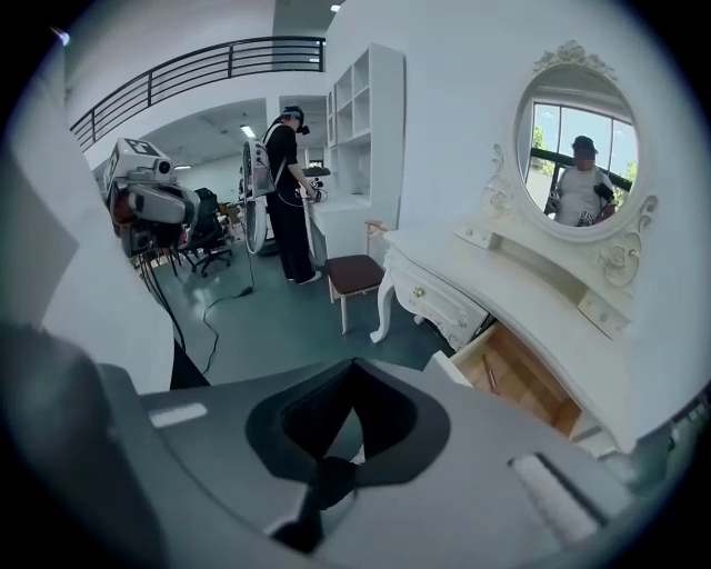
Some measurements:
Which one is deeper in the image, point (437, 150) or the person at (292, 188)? person at (292, 188)
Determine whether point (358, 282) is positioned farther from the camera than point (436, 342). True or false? False.
